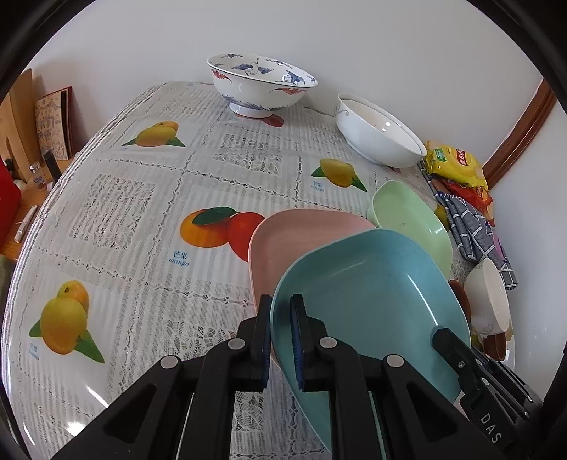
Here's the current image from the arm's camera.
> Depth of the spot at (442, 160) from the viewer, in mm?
362 millimeters
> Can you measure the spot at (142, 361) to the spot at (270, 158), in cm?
24.8 centimeters
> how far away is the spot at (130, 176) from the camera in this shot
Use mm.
182 millimeters
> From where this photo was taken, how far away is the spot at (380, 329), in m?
0.136 meters
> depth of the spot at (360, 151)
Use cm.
33.0 centimeters
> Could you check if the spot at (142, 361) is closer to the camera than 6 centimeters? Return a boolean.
false
